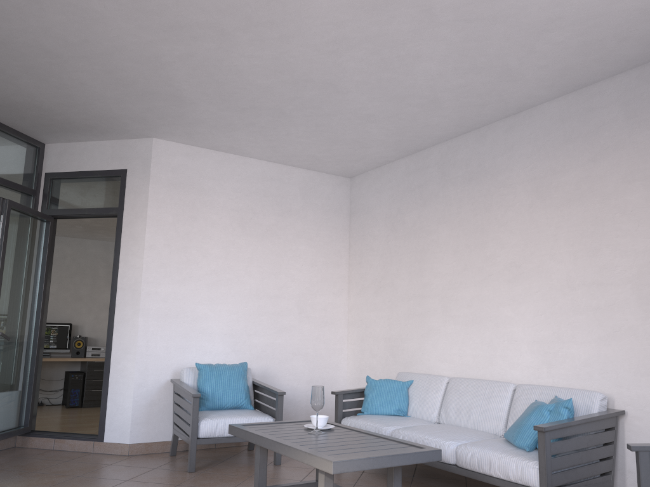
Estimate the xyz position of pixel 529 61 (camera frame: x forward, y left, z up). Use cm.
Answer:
(373, -135, 121)

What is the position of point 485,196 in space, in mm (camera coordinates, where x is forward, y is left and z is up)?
(4786, -1363, 397)

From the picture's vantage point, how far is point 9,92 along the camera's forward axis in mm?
4423

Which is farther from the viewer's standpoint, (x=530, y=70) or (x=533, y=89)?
(x=533, y=89)

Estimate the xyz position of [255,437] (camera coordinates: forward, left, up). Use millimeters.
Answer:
(3388, 418, -1171)

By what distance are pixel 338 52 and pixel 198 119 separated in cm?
170

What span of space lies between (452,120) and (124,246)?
318 centimetres

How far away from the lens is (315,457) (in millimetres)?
2811

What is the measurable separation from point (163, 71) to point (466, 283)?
9.75 ft

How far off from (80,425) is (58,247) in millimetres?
3421

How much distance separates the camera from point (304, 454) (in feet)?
9.53

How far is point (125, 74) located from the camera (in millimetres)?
4070

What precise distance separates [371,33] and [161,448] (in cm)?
392

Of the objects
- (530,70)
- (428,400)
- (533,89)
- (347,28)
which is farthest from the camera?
(428,400)

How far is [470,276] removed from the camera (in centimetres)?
483

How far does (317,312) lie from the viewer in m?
6.11

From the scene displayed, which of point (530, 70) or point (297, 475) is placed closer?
point (530, 70)

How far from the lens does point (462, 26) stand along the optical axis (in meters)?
3.34

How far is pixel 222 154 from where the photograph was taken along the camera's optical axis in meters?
5.74

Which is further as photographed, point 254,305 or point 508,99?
point 254,305

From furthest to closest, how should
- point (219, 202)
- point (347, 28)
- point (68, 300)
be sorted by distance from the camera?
point (68, 300) → point (219, 202) → point (347, 28)

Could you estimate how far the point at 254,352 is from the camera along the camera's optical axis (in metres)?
5.65

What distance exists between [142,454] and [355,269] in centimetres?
284
